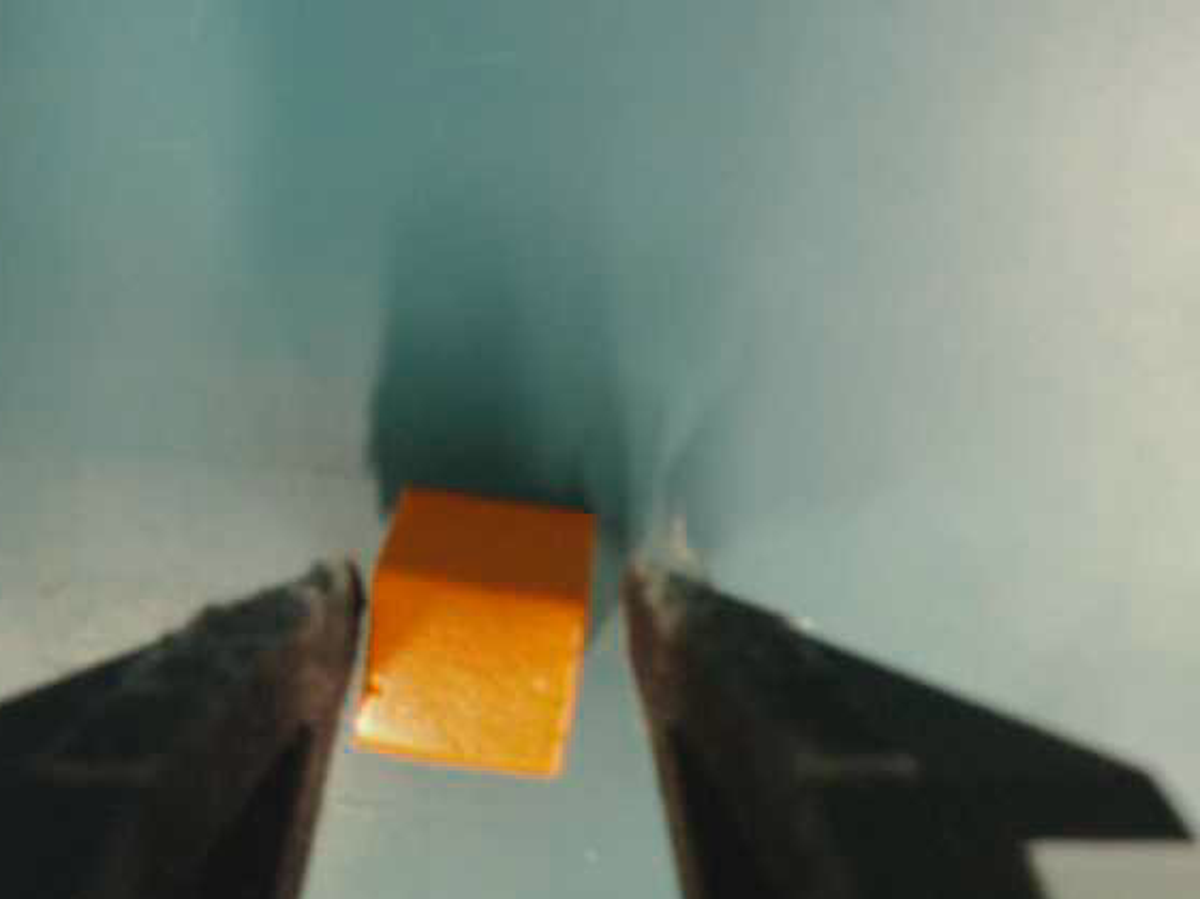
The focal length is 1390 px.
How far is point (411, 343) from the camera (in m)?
0.167
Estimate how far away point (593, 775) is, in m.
0.190
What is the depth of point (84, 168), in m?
0.161
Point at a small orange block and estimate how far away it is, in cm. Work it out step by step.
Pixel: (480, 578)
Edges: (457, 763), (494, 501)
Apparent size = sqrt((494 - 457)^2 + (763 - 501)^2) = 265 px
Physical size: about 3.1 cm
Depth = focal length * physical size / apparent size = 1390 * 3.1 / 265 = 16.3 cm
